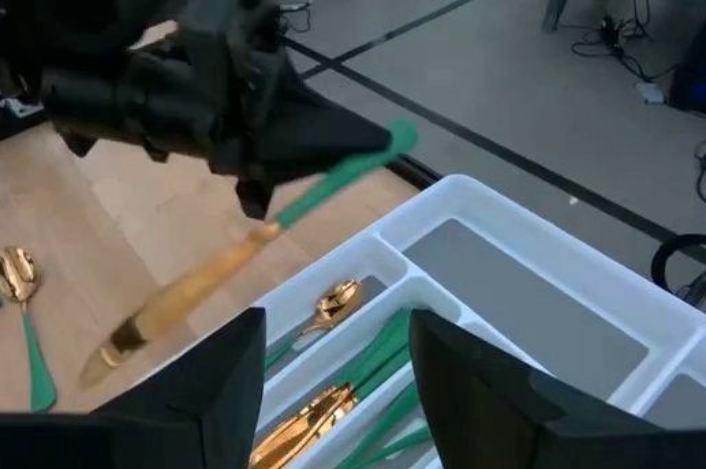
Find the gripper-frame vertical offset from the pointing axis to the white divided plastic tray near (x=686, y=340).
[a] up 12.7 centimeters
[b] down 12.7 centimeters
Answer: [b] down 12.7 centimeters
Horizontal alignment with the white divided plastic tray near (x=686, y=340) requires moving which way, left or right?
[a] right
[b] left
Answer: [a] right
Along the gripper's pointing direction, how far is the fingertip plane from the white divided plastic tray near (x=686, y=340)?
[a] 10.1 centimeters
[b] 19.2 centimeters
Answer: [b] 19.2 centimeters
